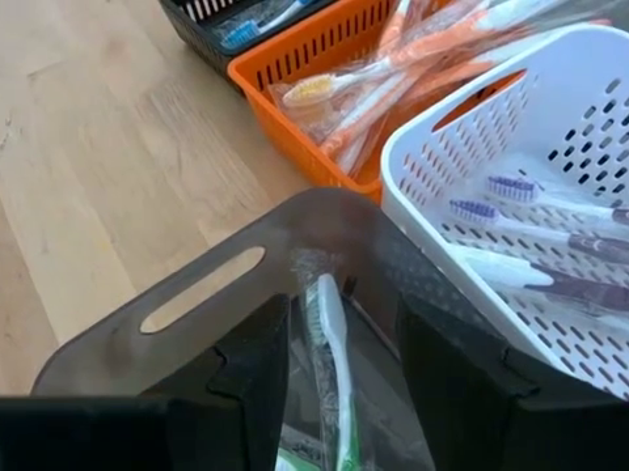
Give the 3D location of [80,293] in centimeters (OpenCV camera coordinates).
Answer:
(-13.1, 3.3, 23.2)

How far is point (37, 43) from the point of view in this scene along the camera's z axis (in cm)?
32.4

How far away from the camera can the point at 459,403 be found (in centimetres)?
7.4

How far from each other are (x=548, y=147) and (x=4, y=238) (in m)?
0.323

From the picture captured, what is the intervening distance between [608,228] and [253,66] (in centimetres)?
20.1

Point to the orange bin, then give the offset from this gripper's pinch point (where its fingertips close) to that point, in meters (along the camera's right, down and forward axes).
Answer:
[312,106], offset (-0.008, -0.090, 0.125)

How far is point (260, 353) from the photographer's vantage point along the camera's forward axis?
71 millimetres

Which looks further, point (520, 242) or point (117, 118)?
point (117, 118)

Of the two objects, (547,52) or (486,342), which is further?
(547,52)

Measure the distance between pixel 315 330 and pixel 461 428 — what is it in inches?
4.91

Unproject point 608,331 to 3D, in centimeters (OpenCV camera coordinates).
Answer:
(14.5, 4.8, 21.3)

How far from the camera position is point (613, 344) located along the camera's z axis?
0.218 metres

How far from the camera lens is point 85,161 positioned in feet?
0.897

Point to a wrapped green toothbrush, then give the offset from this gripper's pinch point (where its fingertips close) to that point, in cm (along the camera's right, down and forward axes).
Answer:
(329, 343), offset (0.0, 2.9, 8.1)

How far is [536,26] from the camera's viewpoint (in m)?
0.241

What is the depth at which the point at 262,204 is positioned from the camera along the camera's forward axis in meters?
0.261

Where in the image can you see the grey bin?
[194,308]

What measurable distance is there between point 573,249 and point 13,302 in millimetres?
297

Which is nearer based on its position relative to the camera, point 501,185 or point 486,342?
point 486,342

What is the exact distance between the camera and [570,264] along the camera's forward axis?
0.211 m
